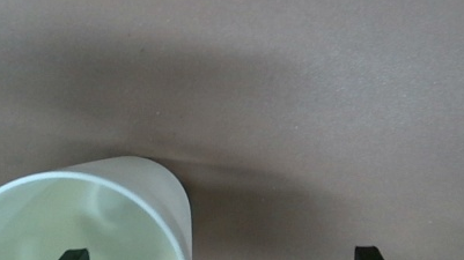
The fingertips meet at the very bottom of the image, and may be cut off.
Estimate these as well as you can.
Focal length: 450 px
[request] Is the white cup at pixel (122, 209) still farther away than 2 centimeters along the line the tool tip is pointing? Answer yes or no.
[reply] Yes.
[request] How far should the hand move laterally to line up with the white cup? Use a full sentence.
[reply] The sideways correction needed to align the end effector with the white cup is 5.1 centimeters to the left.
